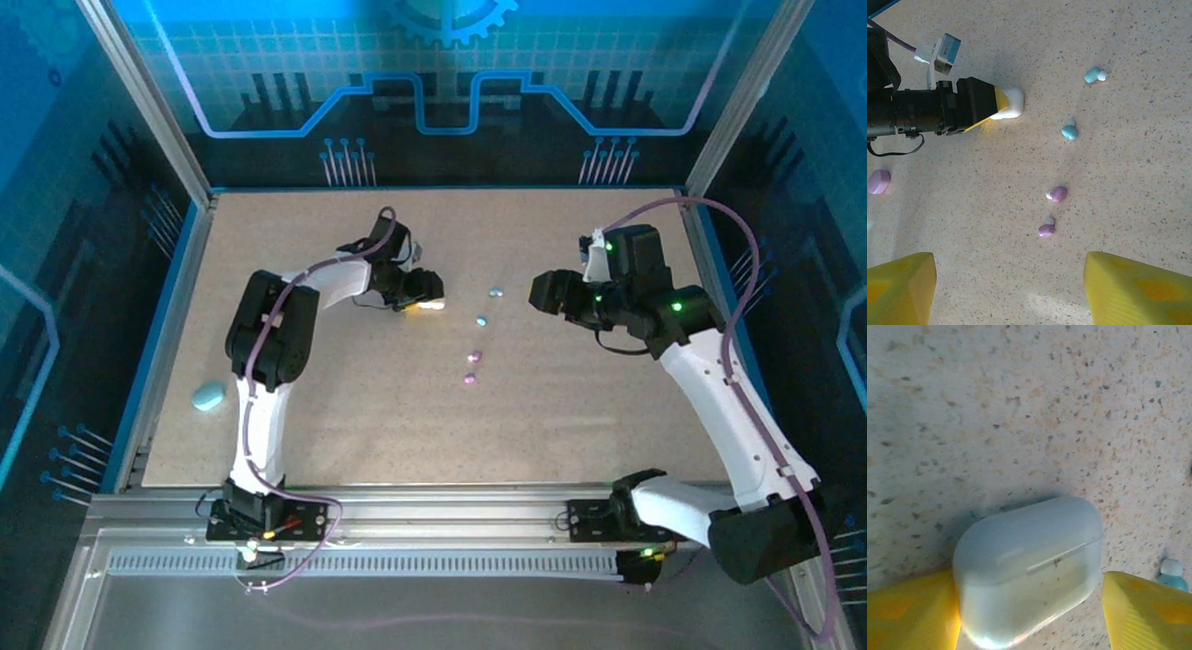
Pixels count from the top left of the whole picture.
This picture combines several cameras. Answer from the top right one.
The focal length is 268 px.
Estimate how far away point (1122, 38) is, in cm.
32.6
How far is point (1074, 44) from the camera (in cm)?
36.3
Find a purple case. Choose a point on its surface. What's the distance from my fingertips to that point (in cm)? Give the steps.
Where the fingertips would meet: pixel (1009, 265), depth ~ 9.3 cm
Purple case: pixel (878, 181), depth ~ 57.2 cm
Forward = object depth - fingertip depth = 57.2 - 9.3 = 47.9 cm
Right of the fingertips ~ -27.4 cm
Down from the fingertips ~ -0.2 cm
Total distance = sqrt(forward**2 + right**2 + down**2) = sqrt(47.9**2 + (-27.4)**2 + (-0.2)**2) = 55.2 cm
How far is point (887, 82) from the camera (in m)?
0.30
